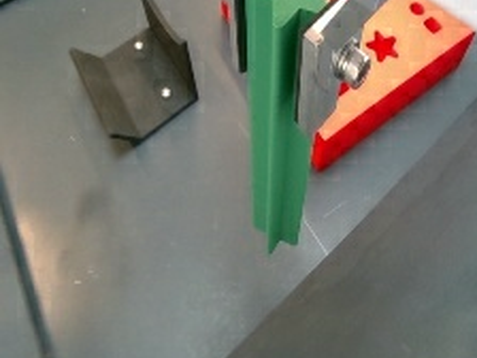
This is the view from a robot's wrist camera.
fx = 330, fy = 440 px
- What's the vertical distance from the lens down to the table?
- The camera is at 32.4 centimetres.
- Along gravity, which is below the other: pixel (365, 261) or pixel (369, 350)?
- Pixel (365, 261) is lower.
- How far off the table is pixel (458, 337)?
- Its height is 11.3 centimetres.
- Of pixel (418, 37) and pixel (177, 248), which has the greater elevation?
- It's pixel (418, 37).
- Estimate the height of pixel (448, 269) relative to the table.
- Its height is 8.9 centimetres.
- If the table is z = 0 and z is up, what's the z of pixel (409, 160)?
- Its height is 0.0 centimetres.
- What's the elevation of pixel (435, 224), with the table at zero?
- It's 6.3 centimetres up.
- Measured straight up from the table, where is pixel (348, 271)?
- Its height is 3.4 centimetres.
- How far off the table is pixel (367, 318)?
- It's 7.0 centimetres up.
